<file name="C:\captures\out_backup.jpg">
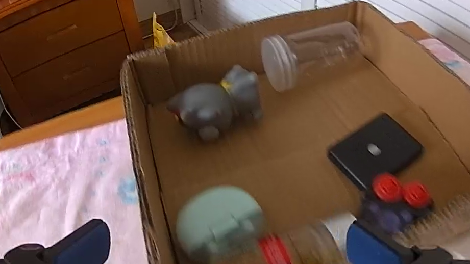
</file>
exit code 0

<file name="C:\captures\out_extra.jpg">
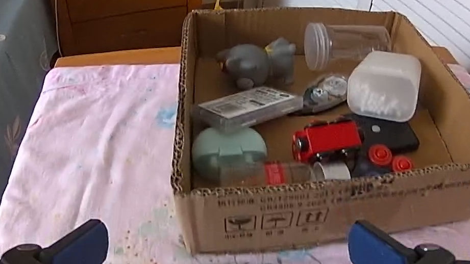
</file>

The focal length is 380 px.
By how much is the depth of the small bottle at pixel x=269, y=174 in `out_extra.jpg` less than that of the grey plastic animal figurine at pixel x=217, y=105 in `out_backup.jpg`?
4.7 centimeters

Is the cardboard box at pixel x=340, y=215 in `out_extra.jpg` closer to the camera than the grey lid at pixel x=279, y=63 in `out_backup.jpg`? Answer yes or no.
yes

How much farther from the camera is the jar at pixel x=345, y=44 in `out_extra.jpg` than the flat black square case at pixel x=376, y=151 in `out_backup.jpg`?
11.4 centimeters

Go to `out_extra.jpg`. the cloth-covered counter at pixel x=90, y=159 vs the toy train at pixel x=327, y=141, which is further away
the cloth-covered counter

